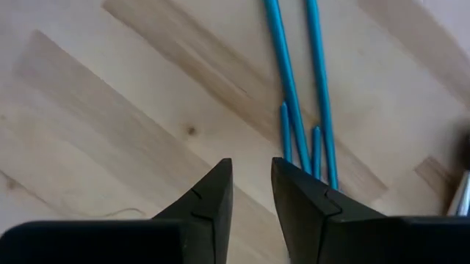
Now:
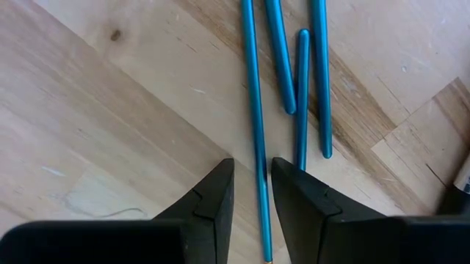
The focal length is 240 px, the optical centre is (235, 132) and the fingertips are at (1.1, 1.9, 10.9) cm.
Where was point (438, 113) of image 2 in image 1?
[420, 180]
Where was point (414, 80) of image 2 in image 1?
[398, 157]
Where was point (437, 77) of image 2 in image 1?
[415, 155]
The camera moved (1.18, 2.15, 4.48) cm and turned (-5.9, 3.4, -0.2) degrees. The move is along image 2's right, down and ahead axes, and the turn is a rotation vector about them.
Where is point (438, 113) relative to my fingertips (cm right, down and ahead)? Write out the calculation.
Same point in image 1: (420, 180)
Lens distortion: small
With the camera's turn undone = (420, 180) rotated by (5.9, -3.4, 0.2) degrees = (396, 154)
Shift in x = 396 - 438 = -42 px
Pixels from centre = 396 - 235 = 161 px
Depth = (focal length × move right - pixels from centre × move ahead) / shift = (240 × 1.18 - 161 × 4.48) / (-42) = (283.2 - 721.28) / (-42) = -438.08 / (-42) = 10.4 cm
Right of the camera = (x - centre x) × depth / focal length = (438 - 235) × 10.4 / 240 = 8.8 cm
Down from the camera = (y - centre y) × depth / focal length = (113 - 132) × 10.4 / 240 = -0.8 cm
From the fingertips = (right, down, depth) - fingertips = (8.8, -0.8, 10.4) - (1.1, 1.9, 10.9) = (7.7, -2.7, -0.5) cm
Would the fingertips close on that exact spot? no
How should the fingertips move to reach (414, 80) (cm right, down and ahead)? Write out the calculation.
Same point in image 1: (398, 157)
Lens distortion: small
With the camera's turn undone = (398, 157) rotated by (5.9, -3.4, 0.2) degrees = (377, 132)
Shift in y = 132 - 80 = 52 px
Pixels from centre = 132 - 132 = 0 px
Depth = (focal length × move down - pixels from centre × move ahead) / shift = (240 × 2.15 - 0 × 4.48) / 52 = (516 - 0) / 52 = 516 / 52 = 9.9 cm
Right of the camera = (x - centre x) × depth / focal length = (414 - 235) × 9.9 / 240 = 7.4 cm
Down from the camera = (y - centre y) × depth / focal length = (80 - 132) × 9.9 / 240 = -2.1 cm
From the fingertips = (right, down, depth) - fingertips = (7.4, -2.1, 9.9) - (1.1, 1.9, 10.9) = (6.3, -4.0, -1.0) cm
Would the fingertips close on that exact spot? no
